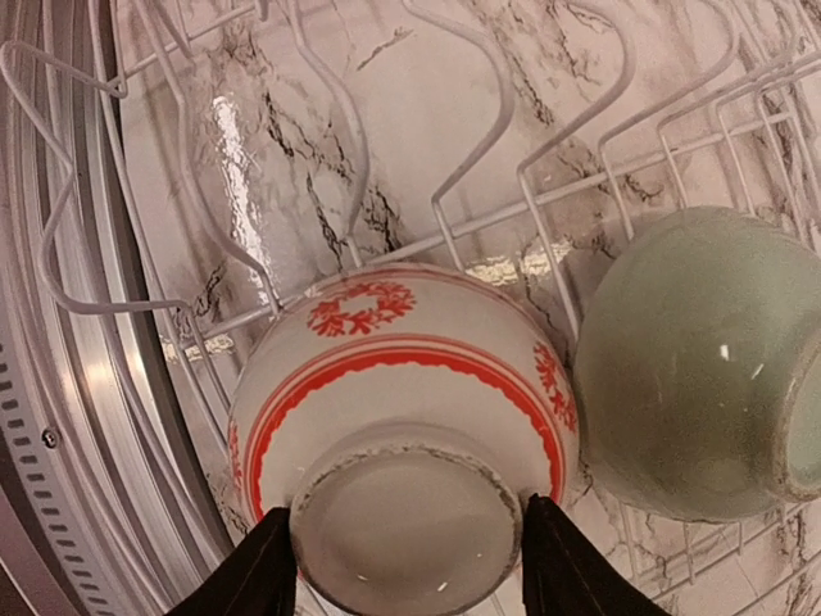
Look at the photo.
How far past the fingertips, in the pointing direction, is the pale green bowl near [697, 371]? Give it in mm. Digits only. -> 17
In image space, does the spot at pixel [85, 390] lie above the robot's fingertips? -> yes
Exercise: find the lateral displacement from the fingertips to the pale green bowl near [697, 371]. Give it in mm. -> 76 right
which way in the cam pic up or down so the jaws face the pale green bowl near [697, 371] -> up
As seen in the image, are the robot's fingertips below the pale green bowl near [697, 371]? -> yes
